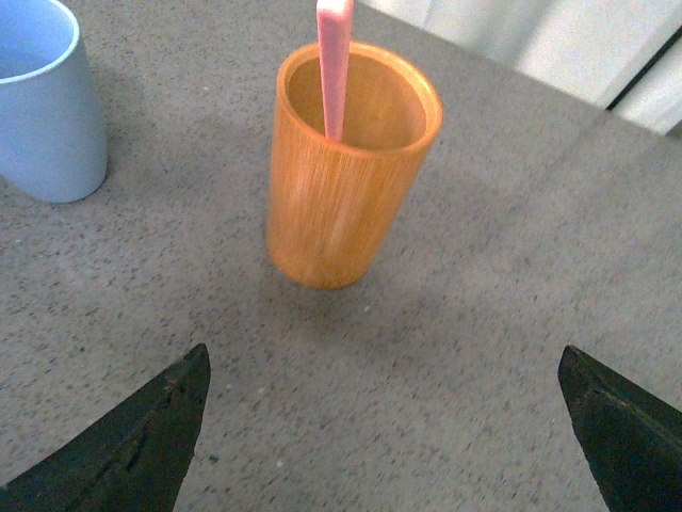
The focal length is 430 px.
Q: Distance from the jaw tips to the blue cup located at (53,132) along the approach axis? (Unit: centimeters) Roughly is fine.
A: 14 cm
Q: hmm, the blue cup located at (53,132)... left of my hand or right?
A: left
